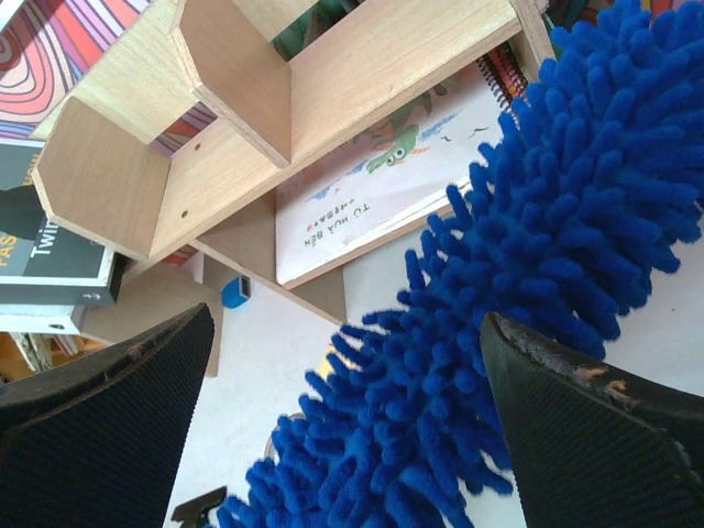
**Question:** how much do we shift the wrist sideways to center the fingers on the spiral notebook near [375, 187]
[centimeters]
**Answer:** right 2.4 centimeters

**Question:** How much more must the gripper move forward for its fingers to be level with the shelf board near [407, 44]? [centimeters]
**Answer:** 24.3 centimeters

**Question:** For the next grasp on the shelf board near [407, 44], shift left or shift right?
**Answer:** right

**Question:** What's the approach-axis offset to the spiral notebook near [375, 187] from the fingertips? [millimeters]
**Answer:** 258 millimeters

